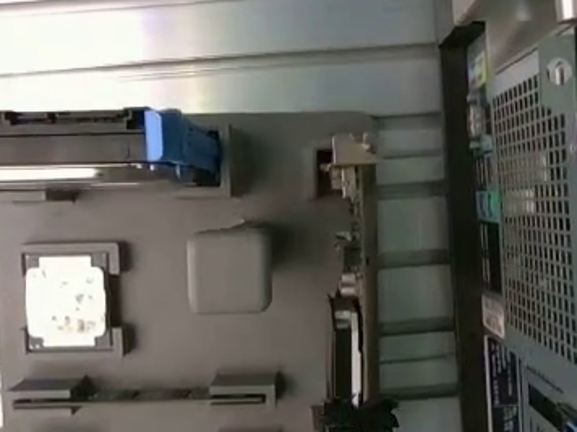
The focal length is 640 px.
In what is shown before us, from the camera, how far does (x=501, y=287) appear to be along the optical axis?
314 millimetres

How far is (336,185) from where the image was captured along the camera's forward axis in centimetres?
30.9

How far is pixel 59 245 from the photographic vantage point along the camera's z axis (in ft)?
1.168

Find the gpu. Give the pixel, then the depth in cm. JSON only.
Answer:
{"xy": [349, 309], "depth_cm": 29.4}

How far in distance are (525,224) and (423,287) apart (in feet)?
0.347

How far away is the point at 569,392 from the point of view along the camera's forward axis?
0.768 feet

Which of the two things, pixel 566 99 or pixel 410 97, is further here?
pixel 410 97

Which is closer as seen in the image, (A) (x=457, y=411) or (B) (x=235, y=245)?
(B) (x=235, y=245)

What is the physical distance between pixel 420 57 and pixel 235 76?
106 mm

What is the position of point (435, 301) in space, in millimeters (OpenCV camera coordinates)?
(86, 50, 367)

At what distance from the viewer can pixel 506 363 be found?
13.77 inches

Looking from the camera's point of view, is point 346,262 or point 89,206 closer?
point 346,262

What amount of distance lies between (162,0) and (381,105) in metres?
0.138

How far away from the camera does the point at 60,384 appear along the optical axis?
355 millimetres

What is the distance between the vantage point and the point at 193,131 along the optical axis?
254 mm

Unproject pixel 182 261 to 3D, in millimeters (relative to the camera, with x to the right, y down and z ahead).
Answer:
(-60, 26, 366)

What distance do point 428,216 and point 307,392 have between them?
124 millimetres

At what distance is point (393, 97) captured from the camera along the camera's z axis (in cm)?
36.5
